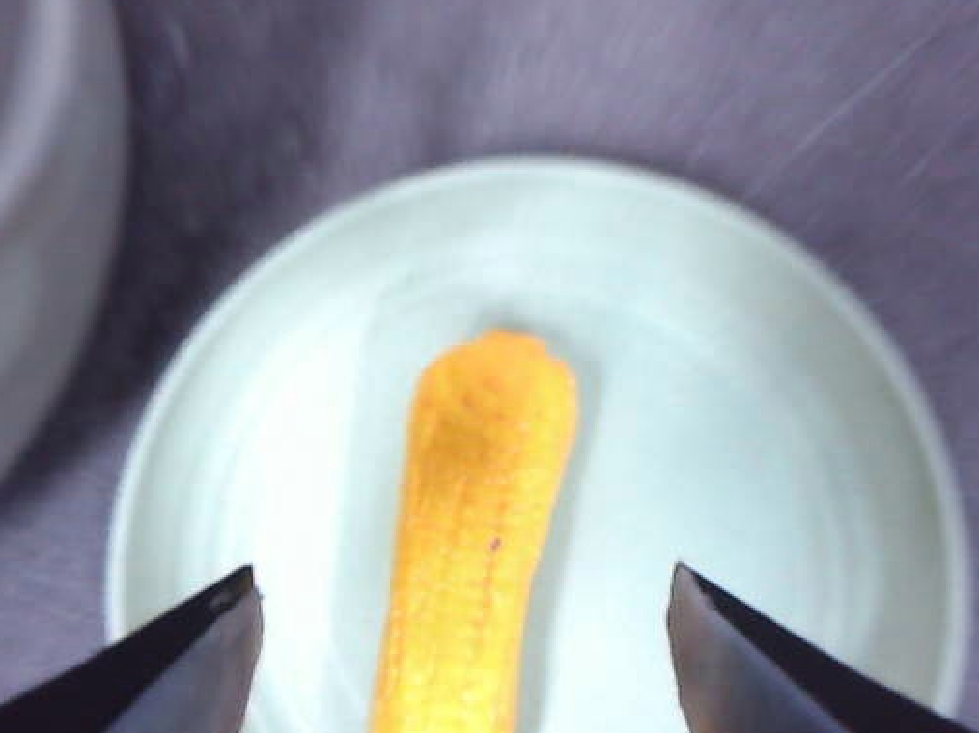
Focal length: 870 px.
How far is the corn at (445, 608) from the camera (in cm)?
19.7
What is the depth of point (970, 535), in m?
0.235
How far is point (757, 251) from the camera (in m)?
0.215
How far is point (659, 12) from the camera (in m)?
0.244
